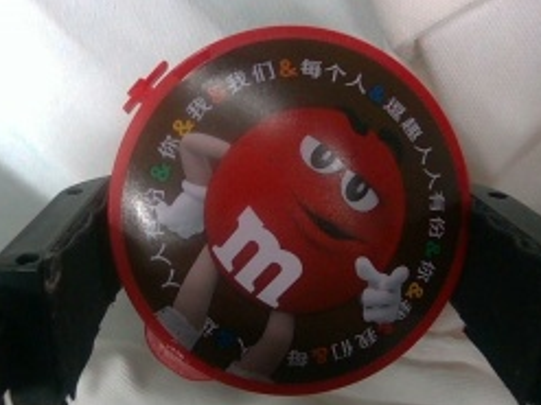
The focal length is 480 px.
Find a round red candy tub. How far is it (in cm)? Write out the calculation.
Pixel: (288, 209)
Endpoints: (289, 27), (289, 392)
Size in pixels = 392 - 27 = 365 px
Real size ≈ 6.4 cm
Depth = focal length × real size / size in pixels = 480 × 6.4 / 365 = 8.4 cm
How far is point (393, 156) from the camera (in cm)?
8.4
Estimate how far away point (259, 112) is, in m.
0.083
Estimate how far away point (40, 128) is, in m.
0.147
